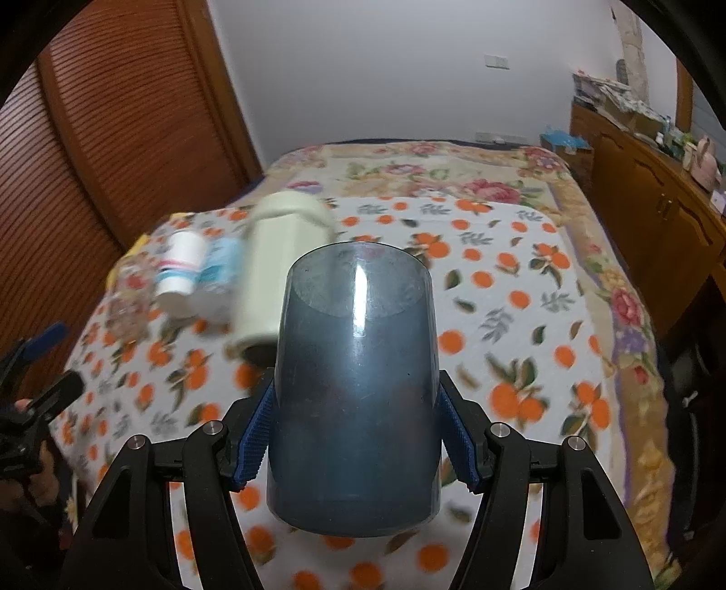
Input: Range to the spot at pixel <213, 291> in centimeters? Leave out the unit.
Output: 22.9
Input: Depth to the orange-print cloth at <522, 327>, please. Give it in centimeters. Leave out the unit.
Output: 20.6
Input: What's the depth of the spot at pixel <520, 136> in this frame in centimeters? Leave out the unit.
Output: 157.1
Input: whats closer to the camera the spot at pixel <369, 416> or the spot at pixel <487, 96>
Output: spot at pixel <369, 416>
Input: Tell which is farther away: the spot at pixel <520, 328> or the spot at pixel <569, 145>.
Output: spot at pixel <569, 145>
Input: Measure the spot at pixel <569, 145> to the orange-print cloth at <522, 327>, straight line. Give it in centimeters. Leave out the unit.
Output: 178.0
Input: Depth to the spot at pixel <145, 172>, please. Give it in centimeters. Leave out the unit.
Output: 71.4
